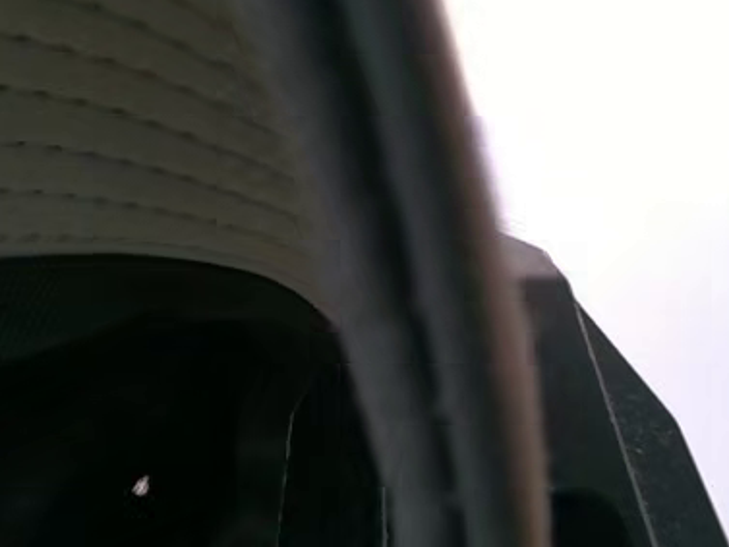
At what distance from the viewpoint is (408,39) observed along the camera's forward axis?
0.305 feet

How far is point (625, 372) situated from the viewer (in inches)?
2.91

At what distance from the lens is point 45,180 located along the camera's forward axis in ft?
0.334

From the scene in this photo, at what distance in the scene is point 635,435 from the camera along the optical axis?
0.069 m

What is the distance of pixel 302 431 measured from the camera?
7.4cm

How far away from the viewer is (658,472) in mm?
67

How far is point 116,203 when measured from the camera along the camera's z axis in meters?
0.108
